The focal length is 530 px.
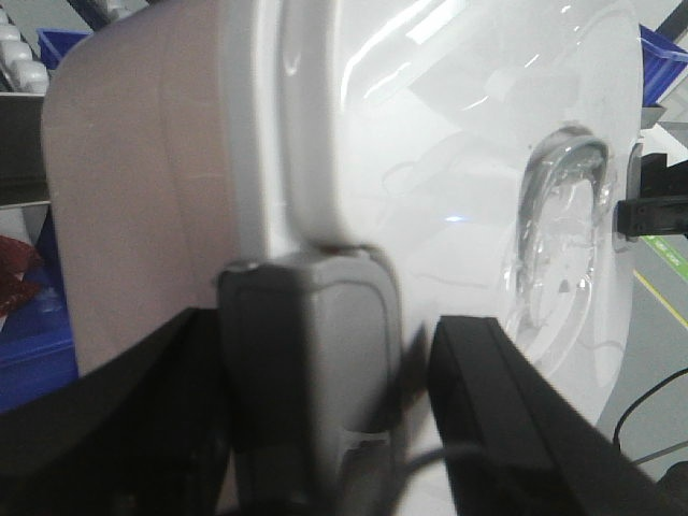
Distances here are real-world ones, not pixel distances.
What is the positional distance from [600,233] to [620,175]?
0.092 feet

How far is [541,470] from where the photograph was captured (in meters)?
0.065

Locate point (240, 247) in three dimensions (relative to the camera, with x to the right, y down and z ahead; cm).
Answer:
(-1.7, 0.3, 9.9)

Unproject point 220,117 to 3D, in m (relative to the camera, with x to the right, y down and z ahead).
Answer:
(-0.020, -0.021, 0.096)

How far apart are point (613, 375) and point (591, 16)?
175 mm

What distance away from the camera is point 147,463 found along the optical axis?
70 millimetres

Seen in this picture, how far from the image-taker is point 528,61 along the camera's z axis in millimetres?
140

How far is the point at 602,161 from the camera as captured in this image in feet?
0.615

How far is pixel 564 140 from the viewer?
0.163 meters

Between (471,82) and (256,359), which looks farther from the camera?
(471,82)

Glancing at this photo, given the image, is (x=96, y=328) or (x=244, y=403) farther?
(x=96, y=328)

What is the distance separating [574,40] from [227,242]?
121mm

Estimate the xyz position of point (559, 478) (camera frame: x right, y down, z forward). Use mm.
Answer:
(26, 28, 63)

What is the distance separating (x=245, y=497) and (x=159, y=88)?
0.079 m

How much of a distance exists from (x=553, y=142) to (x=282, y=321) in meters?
0.111

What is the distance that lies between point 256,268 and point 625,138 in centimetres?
19.1

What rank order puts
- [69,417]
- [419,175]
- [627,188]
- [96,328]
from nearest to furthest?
1. [69,417]
2. [419,175]
3. [96,328]
4. [627,188]

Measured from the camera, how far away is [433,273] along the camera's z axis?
12.1cm

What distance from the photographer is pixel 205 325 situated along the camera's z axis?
3.90 inches

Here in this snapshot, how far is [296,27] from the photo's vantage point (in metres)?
0.092

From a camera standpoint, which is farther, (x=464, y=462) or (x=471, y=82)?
(x=471, y=82)

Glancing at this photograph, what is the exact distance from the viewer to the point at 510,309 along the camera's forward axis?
160 mm

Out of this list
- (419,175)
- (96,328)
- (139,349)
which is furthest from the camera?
(96,328)
